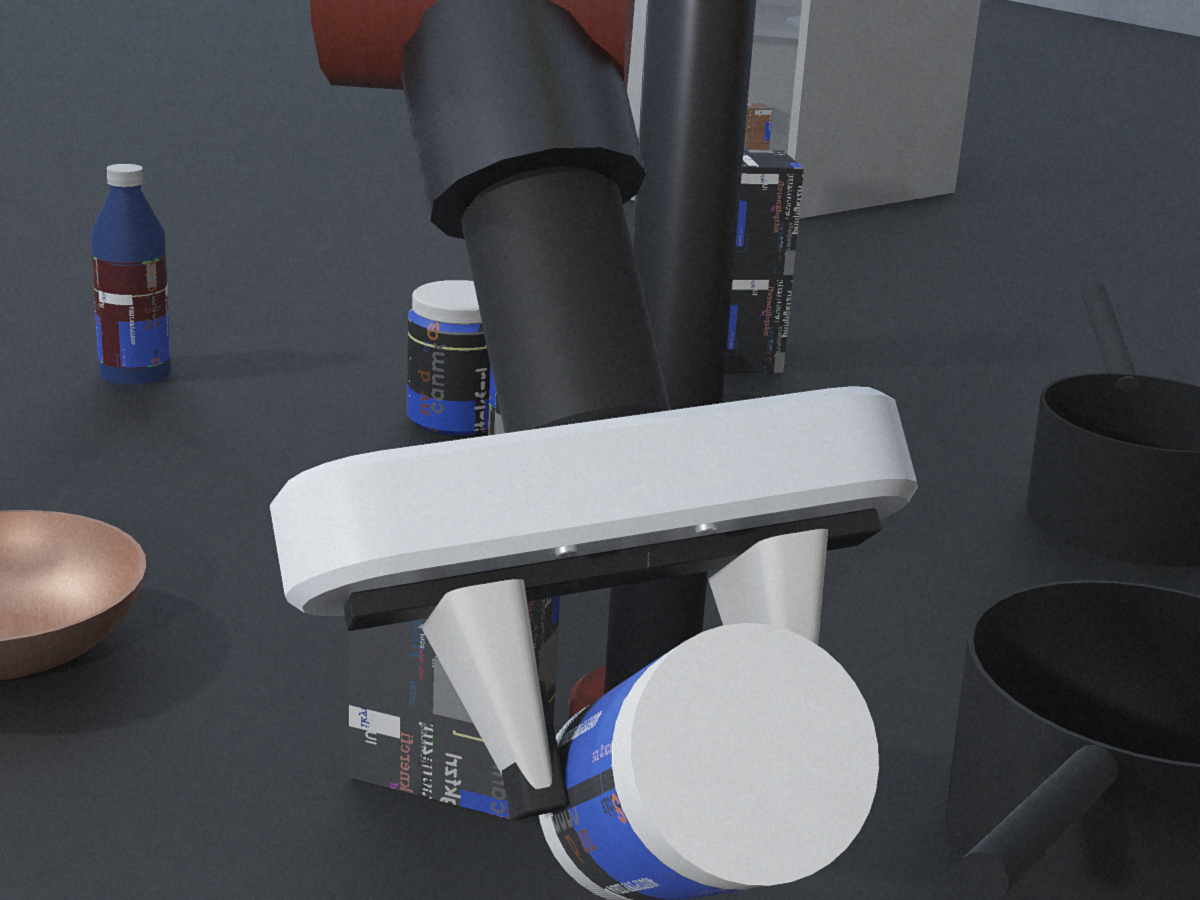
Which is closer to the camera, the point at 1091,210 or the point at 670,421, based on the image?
the point at 670,421

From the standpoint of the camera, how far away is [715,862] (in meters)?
0.329

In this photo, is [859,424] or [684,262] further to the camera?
[684,262]

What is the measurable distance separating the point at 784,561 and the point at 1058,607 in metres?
0.653

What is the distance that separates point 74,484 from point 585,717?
1.025 metres

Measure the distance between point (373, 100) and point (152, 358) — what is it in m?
1.322

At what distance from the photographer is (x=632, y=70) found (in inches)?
86.28

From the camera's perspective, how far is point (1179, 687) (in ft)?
3.329

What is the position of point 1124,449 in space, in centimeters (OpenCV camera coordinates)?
(38.9, 0.0, 127.3)

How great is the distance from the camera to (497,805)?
37.38 inches

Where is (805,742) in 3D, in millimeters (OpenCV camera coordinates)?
(41, 58, 340)

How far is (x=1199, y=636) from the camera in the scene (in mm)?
1000

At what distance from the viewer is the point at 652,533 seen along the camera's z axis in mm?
393

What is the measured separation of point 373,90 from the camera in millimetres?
2843

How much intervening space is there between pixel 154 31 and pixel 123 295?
192.2cm

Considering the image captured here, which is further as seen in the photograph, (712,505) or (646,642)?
(646,642)

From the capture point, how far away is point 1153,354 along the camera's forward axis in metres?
1.774
